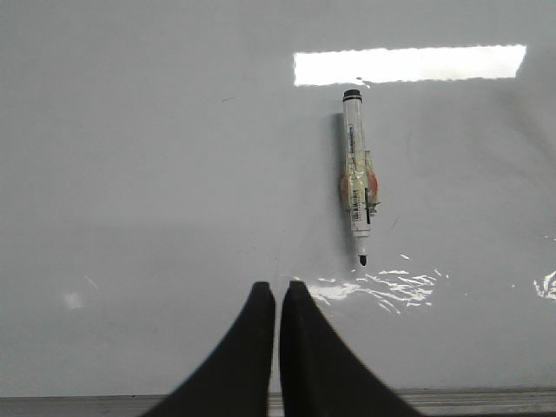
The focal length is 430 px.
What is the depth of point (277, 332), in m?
0.27
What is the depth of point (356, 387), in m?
0.07
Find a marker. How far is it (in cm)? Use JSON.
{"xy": [360, 186], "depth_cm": 32.5}
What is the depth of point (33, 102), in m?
0.35
